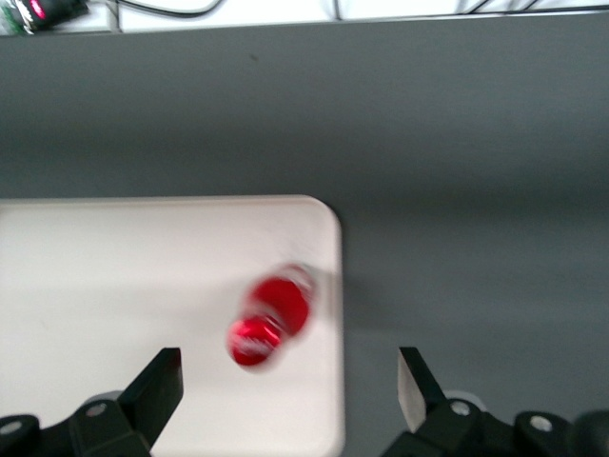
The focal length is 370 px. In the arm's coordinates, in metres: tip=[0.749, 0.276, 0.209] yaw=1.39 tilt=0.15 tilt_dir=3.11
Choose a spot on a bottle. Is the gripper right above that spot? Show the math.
Bottle: pixel (269, 320)
Where the gripper would land: (304, 292)
Offset right in the picture: about -0.023 m
Offset up in the picture: about -0.011 m
Picture right, in the arm's axes = (cos(yaw), sin(yaw)) = (cos(1.39), sin(1.39)) = (0.180, 0.984)
Picture up, in the arm's axes = (-sin(yaw), cos(yaw)) = (-0.984, 0.180)
Move = offset right * picture right + offset up * picture up = -0.023 * (0.180, 0.984) + (-0.011) * (-0.984, 0.180) = (0.007, -0.025) m
Target = tip + move = (0.749, 0.276) + (0.007, -0.025) = (0.756, 0.251) m
Length of the move = sqrt(0.007^2 + (-0.025)^2) = 0.026 m
Lined up (within 0.02 m)? 0.026 >= 0.02, so no
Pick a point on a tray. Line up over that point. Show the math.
Tray: pixel (115, 286)
Where the gripper would land: (304, 292)
Offset right in the picture: about -0.196 m
Offset up in the picture: about 0.003 m
Picture right, in the arm's axes = (cos(yaw), sin(yaw)) = (cos(1.39), sin(1.39)) = (0.180, 0.984)
Picture up, in the arm's axes = (-sin(yaw), cos(yaw)) = (-0.984, 0.180)
Move = offset right * picture right + offset up * picture up = -0.196 * (0.180, 0.984) + 0.003 * (-0.984, 0.180) = (-0.038, -0.192) m
Target = tip + move = (0.749, 0.276) + (-0.038, -0.192) = (0.711, 0.084) m
Length of the move = sqrt((-0.038)^2 + (-0.192)^2) = 0.196 m
Lined up already (within 0.02 m)? 0.196 >= 0.02, so no
